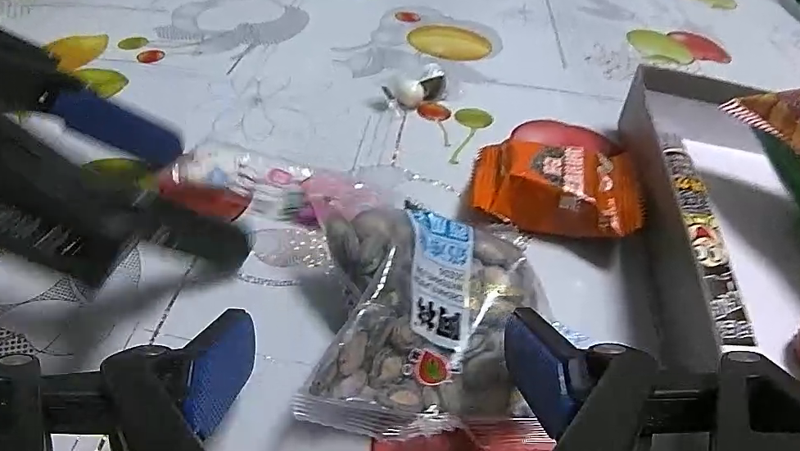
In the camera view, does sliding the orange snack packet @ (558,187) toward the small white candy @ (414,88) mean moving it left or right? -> left
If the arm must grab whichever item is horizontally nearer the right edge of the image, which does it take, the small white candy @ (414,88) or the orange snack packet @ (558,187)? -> the orange snack packet
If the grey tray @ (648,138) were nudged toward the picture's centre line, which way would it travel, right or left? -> left
